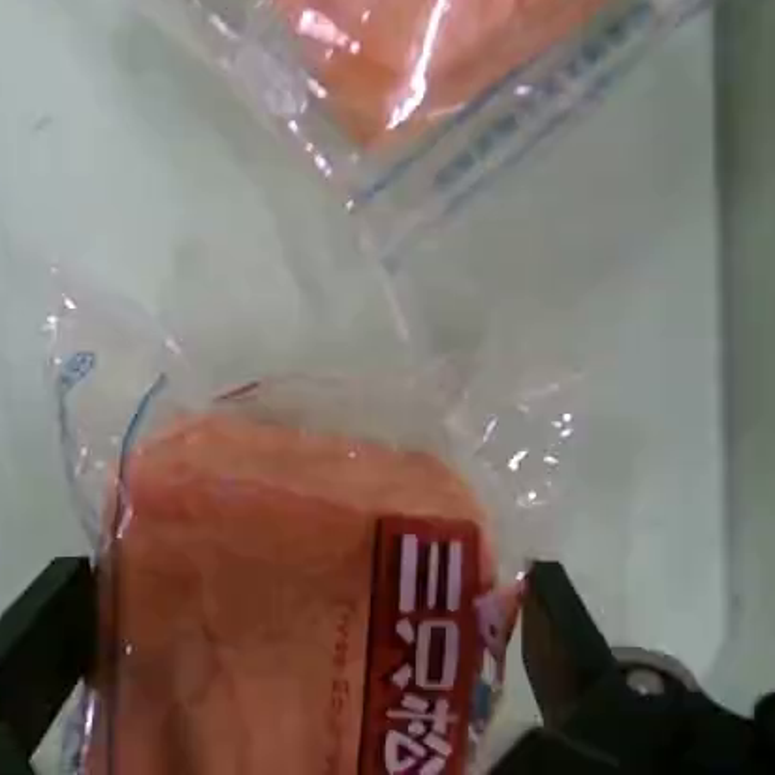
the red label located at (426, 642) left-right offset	2.2 cm right.
